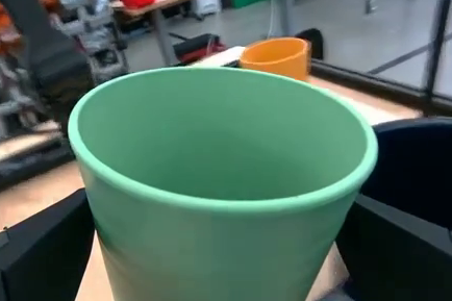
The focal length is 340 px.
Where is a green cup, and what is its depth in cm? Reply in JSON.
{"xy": [225, 152], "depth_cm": 14.5}
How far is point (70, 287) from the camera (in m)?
0.086
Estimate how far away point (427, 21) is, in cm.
264.6
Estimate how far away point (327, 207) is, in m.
0.067
